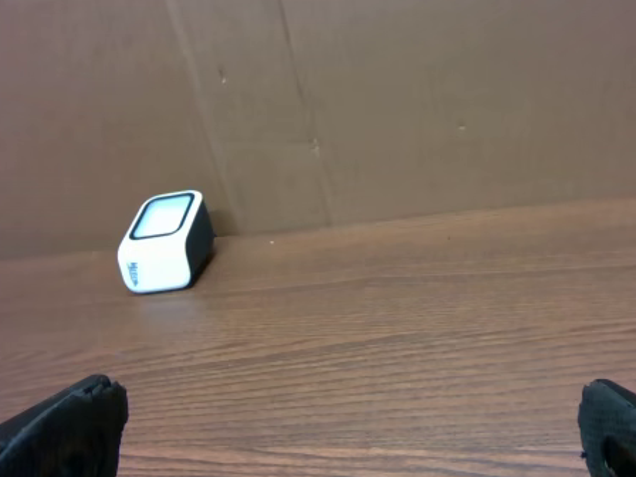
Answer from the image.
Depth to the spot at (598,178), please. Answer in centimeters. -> 54.7
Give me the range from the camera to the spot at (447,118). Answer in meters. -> 0.563
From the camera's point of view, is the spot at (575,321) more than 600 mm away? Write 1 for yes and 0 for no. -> 0
